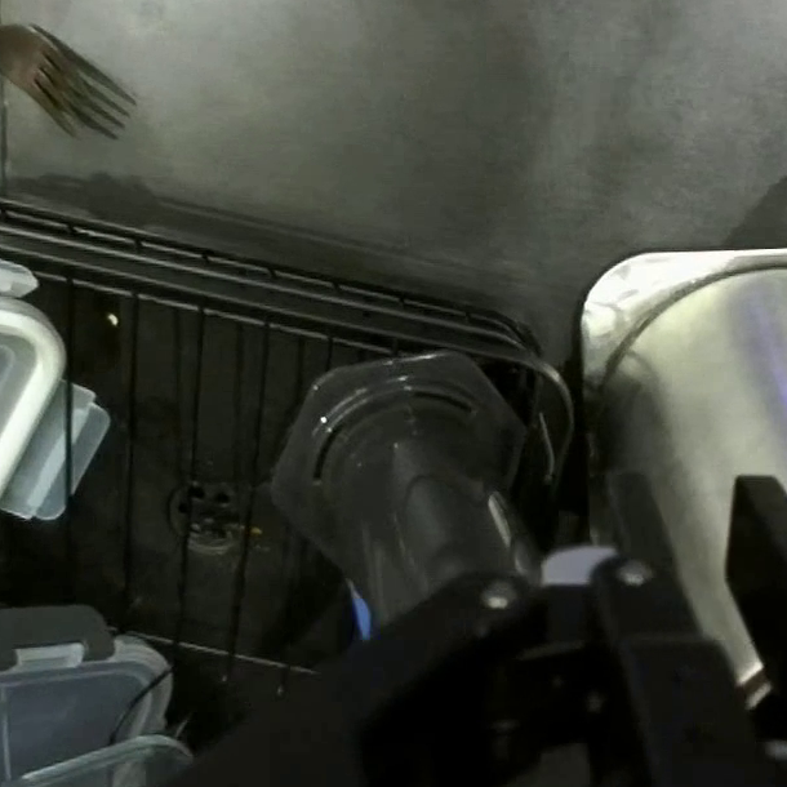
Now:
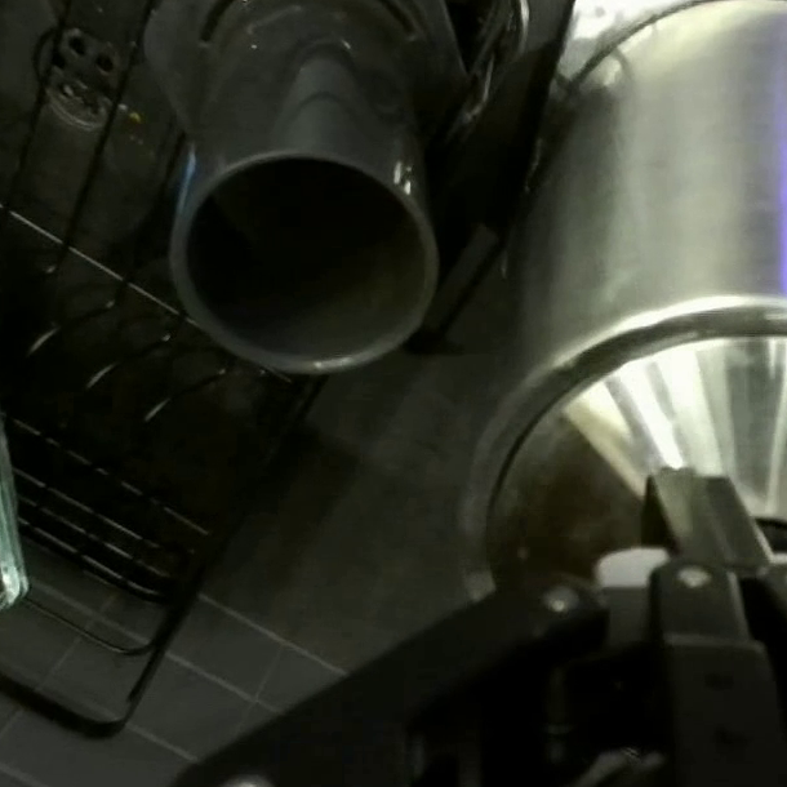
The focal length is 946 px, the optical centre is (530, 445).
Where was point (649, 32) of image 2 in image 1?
[652, 333]
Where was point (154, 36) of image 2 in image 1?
[277, 490]
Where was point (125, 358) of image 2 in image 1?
hidden
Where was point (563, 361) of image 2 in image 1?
hidden
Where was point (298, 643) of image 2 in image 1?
out of view
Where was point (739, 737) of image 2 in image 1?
on the gripper
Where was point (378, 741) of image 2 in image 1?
on the gripper
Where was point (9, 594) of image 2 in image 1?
out of view
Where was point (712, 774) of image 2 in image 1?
on the gripper
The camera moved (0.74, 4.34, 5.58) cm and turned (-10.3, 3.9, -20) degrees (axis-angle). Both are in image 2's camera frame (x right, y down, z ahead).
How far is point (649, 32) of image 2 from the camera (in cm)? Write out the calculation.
In image 1: (652, 333)
Lens distortion: small
Corrected for the turn = (652, 333) rotated by (10.3, -3.9, 20) degrees = (653, 199)
Disparity in y = 199 - 32 = 167 px
Pixels from centre = 199 - 445 = -246 px
Depth = (focal length × move down - pixels from centre × move ahead) / disparity = (946 × 4.34 - (-246) × 5.58) / 167 = (4105.64 - (-1372.68)) / 167 = 5478.32 / 167 = 32.8 cm
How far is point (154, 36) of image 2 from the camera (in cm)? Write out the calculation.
In image 1: (277, 490)
Lens distortion: small
Corrected for the turn = (277, 490) rotated by (10.3, -3.9, 20) degrees = (233, 217)
Disparity in y = 217 - 36 = 181 px
Pixels from centre = 217 - 445 = -228 px
Depth = (focal length × move down - pixels from centre × move ahead) / disparity = (946 × 4.34 - (-228) × 5.58) / 181 = (4105.64 - (-1272.24)) / 181 = 5377.88 / 181 = 29.7 cm
